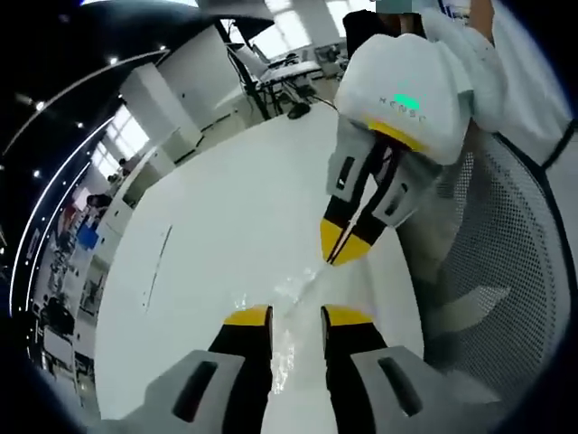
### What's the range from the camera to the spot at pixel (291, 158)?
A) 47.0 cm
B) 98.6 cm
A

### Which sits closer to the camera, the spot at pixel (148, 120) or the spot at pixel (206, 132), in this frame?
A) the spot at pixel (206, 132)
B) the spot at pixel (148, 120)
B

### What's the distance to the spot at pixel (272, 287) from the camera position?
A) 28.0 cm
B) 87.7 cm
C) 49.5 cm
A

